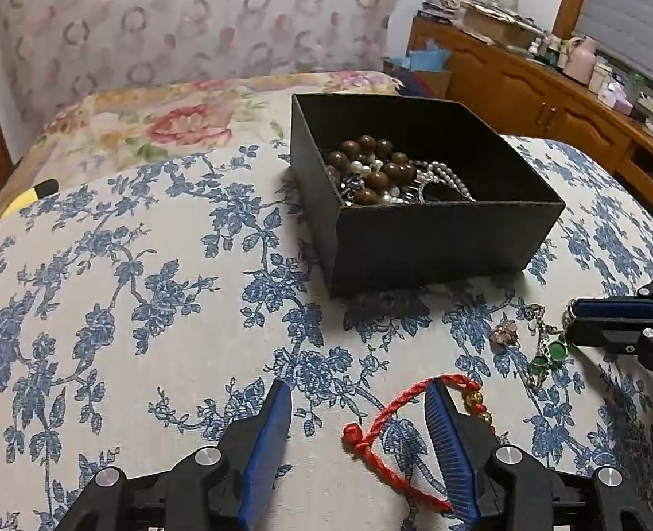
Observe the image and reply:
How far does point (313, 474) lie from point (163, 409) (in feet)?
0.221

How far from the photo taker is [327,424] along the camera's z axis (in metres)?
0.130

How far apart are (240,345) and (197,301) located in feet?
0.113

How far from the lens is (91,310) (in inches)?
6.14

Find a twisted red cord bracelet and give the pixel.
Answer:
[406, 435]

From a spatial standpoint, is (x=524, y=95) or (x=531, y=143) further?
(x=524, y=95)

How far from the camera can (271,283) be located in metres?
0.177

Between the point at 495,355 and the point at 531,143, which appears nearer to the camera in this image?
the point at 495,355

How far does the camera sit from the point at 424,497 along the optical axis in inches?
4.27

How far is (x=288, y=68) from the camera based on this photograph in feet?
5.999

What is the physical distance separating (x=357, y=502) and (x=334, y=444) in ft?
0.082

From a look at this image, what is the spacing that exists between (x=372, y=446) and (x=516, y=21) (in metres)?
1.834

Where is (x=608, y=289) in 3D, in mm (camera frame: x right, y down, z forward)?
(204, 12, 197)

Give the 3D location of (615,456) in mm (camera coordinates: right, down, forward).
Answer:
(148, 95, 115)

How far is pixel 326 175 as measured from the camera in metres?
0.148

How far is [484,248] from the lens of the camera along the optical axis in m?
0.168

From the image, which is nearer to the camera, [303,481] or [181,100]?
[303,481]

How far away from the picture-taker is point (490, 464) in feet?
0.211
